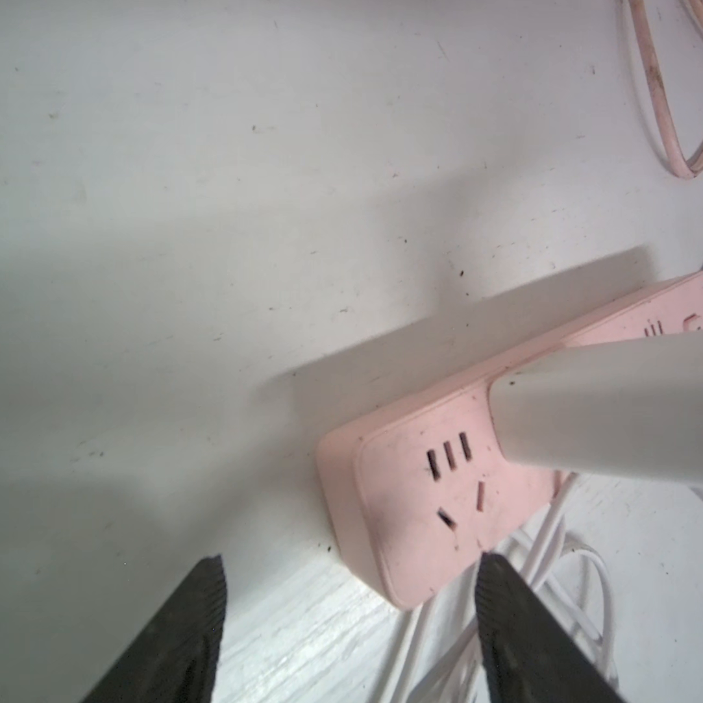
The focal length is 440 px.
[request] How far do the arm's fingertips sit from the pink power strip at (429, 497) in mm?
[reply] 31
